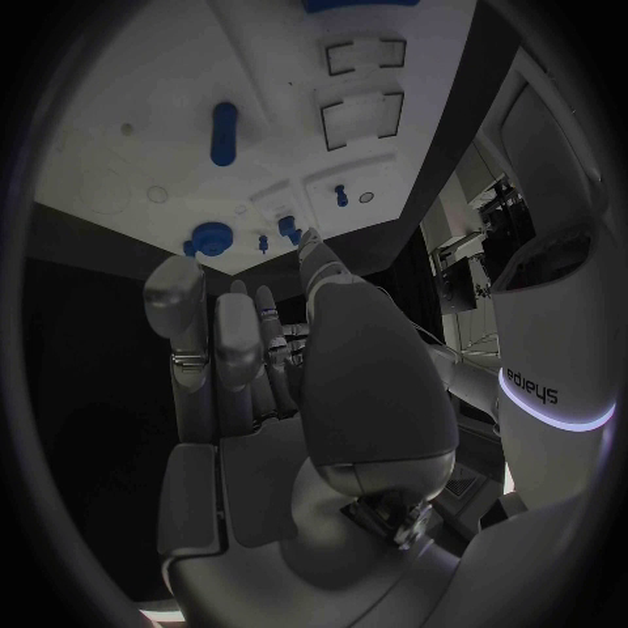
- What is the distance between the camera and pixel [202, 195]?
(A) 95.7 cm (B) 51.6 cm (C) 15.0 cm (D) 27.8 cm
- C
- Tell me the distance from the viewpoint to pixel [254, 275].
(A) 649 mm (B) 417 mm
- B
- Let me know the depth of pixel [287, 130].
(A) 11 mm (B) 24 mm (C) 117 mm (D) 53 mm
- C
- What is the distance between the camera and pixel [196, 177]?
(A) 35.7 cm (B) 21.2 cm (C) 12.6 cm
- C
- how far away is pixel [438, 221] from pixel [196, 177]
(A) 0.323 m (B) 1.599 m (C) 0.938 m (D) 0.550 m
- B
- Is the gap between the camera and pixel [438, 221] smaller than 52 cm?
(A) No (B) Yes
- A
